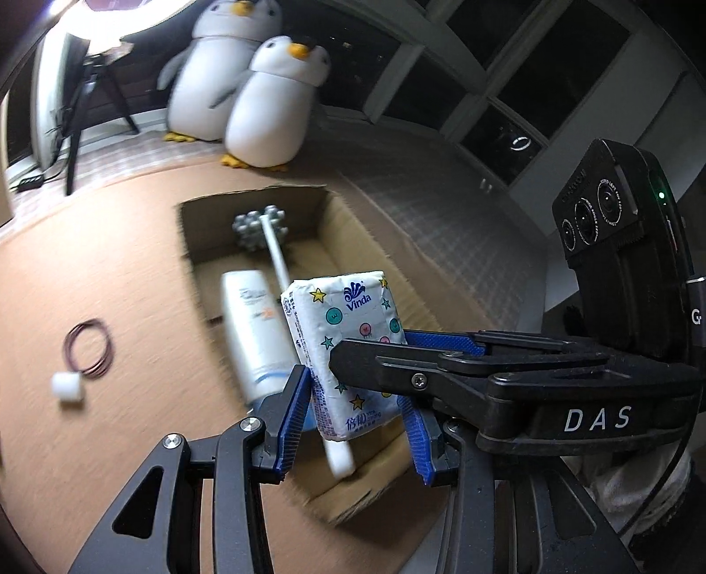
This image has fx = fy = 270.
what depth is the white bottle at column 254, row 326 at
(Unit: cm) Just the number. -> 20.4
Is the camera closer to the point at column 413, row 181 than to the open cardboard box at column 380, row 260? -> No.
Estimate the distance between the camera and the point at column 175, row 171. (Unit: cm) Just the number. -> 29.4
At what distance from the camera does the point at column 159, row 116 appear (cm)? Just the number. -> 33.2
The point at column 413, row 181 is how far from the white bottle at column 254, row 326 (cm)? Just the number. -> 52.9
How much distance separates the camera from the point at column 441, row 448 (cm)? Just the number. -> 6.6
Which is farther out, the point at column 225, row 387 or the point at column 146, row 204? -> point at column 146, row 204
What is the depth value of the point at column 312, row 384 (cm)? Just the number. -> 10.9
